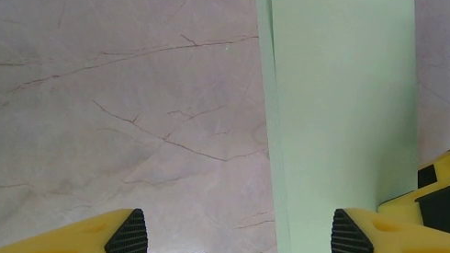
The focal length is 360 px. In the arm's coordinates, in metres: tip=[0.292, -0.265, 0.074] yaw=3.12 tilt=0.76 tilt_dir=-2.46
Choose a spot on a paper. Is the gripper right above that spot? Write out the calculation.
Paper: pixel (343, 118)
Going straight down, the gripper lands at: (151, 184)
Offset right in the image ≈ 0.107 m
Offset up in the image ≈ 0.020 m
Image right, in the arm's axes = (cos(yaw), sin(yaw)) = (cos(3.12), sin(3.12)) = (-1.000, 0.022)
Image up, in the arm's axes = (-sin(yaw), cos(yaw)) = (-0.022, -1.000)
Move = offset right * image right + offset up * image up = 0.107 * (-1.000, 0.022) + 0.020 * (-0.022, -1.000) = (-0.107, -0.018) m
New position = tip + move = (0.292, -0.265) + (-0.107, -0.018) = (0.185, -0.283) m
Length of the move = sqrt((-0.107)^2 + (-0.018)^2) = 0.109 m
Lined up (within 0.02 m)? 0.109 >= 0.02, so no
